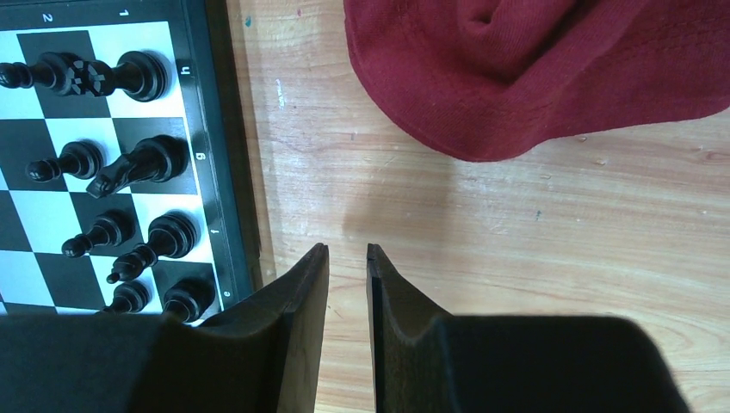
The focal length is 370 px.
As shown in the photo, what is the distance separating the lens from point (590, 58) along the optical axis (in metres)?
0.083

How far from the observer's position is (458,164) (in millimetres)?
145

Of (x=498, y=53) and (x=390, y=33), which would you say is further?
(x=390, y=33)

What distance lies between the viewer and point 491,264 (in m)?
0.158

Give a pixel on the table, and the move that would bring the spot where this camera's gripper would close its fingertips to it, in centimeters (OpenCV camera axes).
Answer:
(508,215), offset (6.5, -1.5, 0.0)

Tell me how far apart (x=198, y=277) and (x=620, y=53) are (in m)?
0.181

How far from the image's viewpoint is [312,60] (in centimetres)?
14.0

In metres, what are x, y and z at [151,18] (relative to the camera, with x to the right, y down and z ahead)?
(-0.074, -0.065, 0.128)

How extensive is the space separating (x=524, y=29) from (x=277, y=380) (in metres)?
0.093

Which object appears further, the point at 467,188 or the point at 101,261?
the point at 101,261

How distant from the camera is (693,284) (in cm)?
14.7

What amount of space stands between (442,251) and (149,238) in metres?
0.121

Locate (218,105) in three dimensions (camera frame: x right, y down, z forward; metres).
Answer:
(-0.054, -0.037, 0.138)

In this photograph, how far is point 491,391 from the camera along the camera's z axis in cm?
2.9

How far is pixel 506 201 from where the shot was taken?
0.147 meters

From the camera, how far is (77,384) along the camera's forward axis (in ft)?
0.097

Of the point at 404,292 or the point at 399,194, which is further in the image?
the point at 399,194

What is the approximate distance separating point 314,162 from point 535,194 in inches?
3.51
